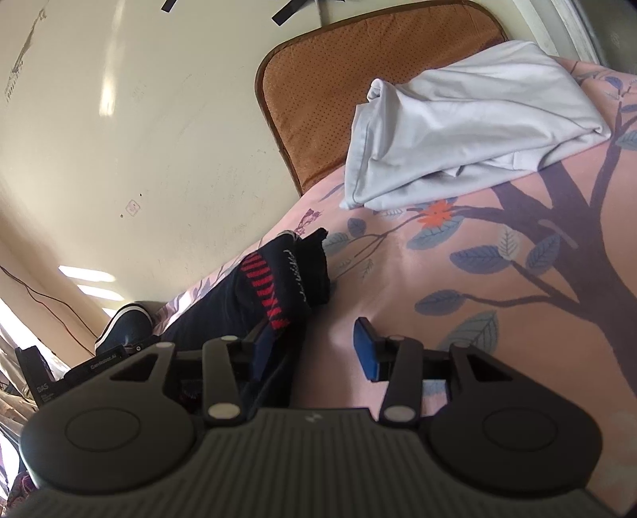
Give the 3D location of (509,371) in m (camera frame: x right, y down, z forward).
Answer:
(0.056, 0.033, 0.064)

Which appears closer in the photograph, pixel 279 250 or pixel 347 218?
pixel 279 250

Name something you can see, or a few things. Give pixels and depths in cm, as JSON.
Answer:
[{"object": "brown cushion", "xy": [342, 80], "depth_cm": 35.5}, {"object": "crumpled white cloth", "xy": [458, 128], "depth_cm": 20.3}]

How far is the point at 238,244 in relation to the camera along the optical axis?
1.781 ft

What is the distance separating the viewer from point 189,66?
14.28 inches

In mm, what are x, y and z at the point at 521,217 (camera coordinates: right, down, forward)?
(119, -20, 135)

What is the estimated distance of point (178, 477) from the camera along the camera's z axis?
3.5 centimetres

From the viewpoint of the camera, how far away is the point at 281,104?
0.385m

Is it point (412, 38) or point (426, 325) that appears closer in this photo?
point (426, 325)

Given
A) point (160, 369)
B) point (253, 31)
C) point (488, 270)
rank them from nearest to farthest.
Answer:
1. point (160, 369)
2. point (488, 270)
3. point (253, 31)

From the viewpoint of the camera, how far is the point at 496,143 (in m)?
0.159

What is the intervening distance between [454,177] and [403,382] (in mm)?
172

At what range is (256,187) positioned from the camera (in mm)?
476

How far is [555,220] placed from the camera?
113 millimetres

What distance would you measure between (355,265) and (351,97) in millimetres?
268

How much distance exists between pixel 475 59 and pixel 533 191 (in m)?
0.208

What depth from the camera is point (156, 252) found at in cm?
56.6

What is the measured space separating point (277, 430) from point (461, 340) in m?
0.100
